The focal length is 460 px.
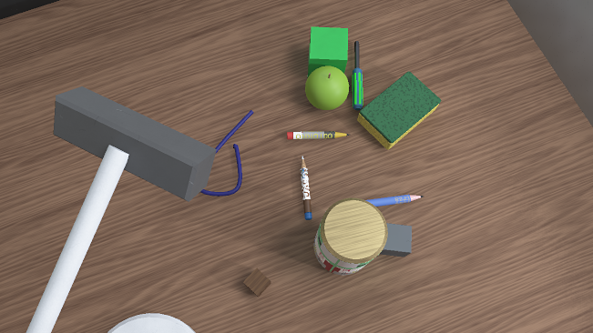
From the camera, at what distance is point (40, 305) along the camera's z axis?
239 millimetres

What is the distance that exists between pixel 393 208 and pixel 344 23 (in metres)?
0.304

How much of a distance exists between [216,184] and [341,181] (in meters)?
0.173

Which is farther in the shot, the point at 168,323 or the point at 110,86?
the point at 110,86

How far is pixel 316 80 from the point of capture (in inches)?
25.01

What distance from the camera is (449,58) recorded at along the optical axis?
716 millimetres

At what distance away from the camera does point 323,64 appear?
2.164ft

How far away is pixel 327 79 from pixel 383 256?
0.810ft

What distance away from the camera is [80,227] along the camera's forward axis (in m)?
0.238

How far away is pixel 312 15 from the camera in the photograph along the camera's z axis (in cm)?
73.6

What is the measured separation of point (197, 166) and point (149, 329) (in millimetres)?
392

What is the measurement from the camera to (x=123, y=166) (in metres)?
0.243

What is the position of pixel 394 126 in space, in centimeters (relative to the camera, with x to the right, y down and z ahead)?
(13.3, -5.4, 64.2)

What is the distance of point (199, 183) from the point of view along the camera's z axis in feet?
0.817

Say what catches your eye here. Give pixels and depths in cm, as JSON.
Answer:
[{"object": "sponge", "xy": [398, 109], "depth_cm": 65.1}, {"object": "screwdriver", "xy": [357, 81], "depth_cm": 68.1}, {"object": "pen", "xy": [315, 135], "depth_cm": 65.4}]

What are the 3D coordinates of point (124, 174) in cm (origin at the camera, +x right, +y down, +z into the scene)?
(-24.2, 1.1, 63.4)
